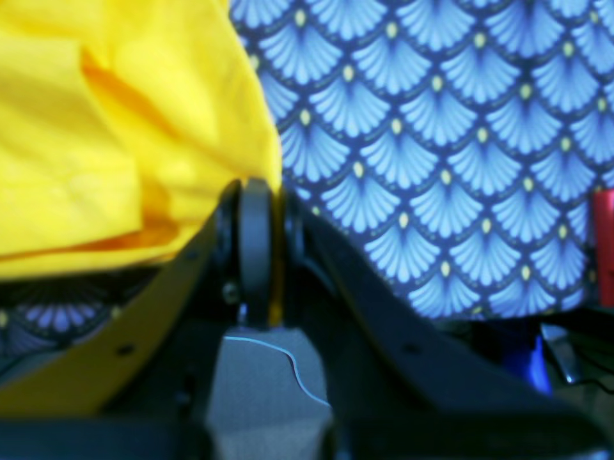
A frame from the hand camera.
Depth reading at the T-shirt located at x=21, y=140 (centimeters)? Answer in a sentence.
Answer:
It's 10.4 cm away.
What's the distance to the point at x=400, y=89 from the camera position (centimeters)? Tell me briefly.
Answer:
14.9 cm, roughly.
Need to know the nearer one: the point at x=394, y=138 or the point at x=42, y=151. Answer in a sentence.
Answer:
The point at x=42, y=151 is closest.
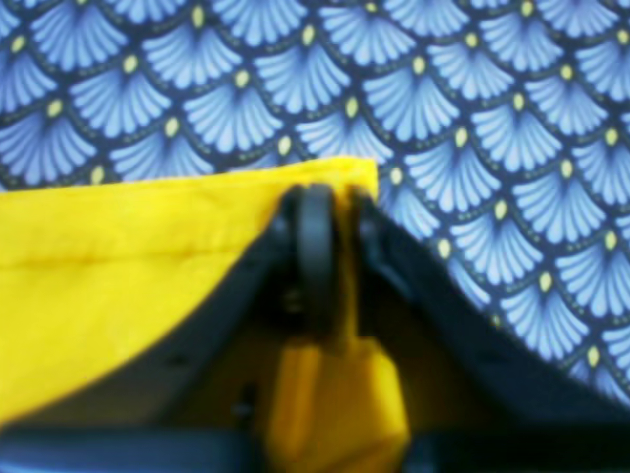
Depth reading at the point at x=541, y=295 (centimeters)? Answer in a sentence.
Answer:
It's 11.1 cm away.
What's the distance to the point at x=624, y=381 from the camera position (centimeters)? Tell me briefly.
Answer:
10.8 cm, roughly.
